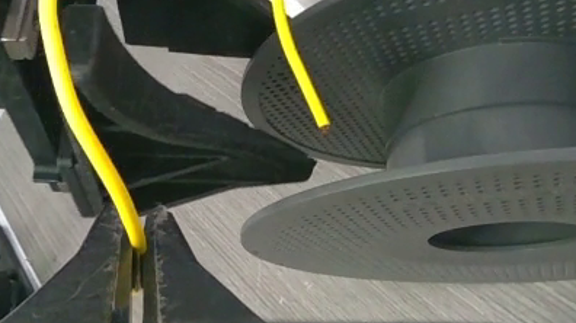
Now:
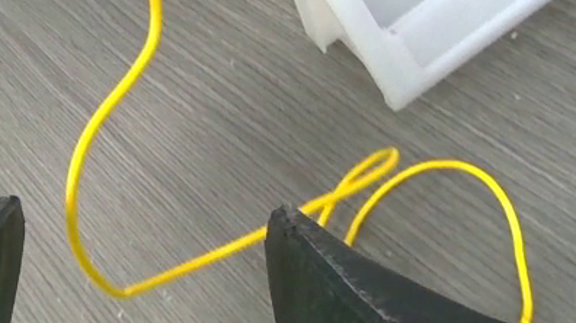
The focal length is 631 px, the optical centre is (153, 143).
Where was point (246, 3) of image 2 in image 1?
hidden
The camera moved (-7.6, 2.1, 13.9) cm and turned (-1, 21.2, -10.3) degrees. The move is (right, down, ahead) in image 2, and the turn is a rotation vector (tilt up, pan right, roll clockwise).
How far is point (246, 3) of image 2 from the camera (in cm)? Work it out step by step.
Match in image 1: hidden, so can't triangulate
Estimated depth: about 31.3 cm
